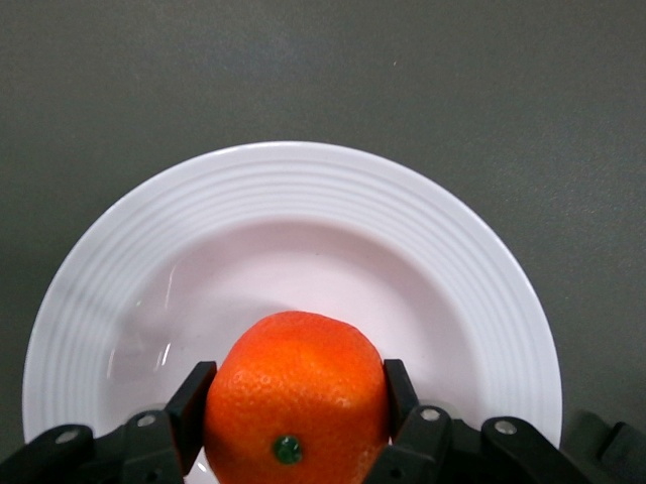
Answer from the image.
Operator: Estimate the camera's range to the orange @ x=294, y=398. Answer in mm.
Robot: Depth: 116mm.
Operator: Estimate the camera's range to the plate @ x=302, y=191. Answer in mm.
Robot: Depth: 158mm.
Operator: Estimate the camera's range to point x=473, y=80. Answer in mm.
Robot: Depth: 181mm.
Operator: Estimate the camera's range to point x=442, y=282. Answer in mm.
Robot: Depth: 161mm.
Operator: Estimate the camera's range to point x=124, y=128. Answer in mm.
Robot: Depth: 186mm.
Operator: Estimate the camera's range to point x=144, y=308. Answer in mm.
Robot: Depth: 166mm.
